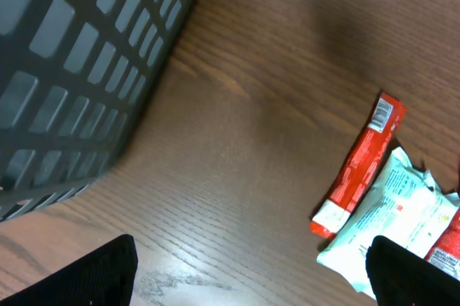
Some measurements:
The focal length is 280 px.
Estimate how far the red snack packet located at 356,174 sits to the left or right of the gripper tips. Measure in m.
My estimate is 0.10 m to the right.
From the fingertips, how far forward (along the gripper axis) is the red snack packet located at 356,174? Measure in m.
About 0.16 m along the axis.
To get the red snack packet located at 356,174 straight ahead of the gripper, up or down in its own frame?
Go down.
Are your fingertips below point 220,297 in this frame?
No.
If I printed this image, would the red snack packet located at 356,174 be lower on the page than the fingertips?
No.
